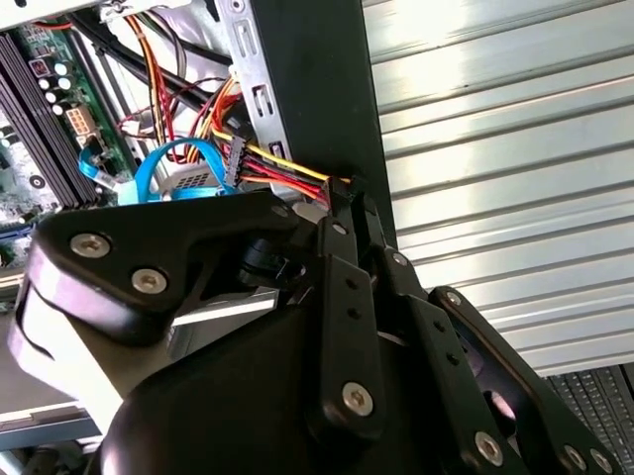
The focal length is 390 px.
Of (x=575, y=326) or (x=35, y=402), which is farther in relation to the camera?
(x=575, y=326)

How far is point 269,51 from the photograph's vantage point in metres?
0.14

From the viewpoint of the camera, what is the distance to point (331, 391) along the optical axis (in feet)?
0.21

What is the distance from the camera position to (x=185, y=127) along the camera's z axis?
1.017 ft

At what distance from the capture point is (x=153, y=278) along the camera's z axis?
7.3 centimetres

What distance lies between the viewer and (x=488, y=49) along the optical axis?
296 millimetres

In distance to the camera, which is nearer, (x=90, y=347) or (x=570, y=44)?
(x=90, y=347)

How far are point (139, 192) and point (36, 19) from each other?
0.07 m

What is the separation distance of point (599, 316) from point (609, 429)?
35.3cm

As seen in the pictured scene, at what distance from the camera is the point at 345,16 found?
0.13 meters

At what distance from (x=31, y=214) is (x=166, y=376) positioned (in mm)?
360

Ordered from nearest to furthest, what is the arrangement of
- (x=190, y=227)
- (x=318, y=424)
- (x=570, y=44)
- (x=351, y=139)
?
(x=318, y=424)
(x=190, y=227)
(x=351, y=139)
(x=570, y=44)

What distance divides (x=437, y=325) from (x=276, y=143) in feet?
0.32

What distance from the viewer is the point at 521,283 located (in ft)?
1.36

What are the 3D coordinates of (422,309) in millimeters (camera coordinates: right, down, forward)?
(27, 18, 98)

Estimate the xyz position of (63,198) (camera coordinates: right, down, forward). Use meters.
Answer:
(-0.211, -0.031, 0.326)

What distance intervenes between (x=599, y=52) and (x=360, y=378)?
1.153 feet

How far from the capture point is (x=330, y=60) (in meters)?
0.14

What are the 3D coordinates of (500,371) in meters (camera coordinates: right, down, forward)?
(0.047, 0.035, 0.099)

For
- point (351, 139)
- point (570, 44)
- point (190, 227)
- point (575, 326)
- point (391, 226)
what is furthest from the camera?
point (575, 326)

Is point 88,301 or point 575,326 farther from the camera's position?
point 575,326

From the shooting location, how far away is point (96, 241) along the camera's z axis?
0.242 feet

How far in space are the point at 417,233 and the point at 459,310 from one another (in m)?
0.28
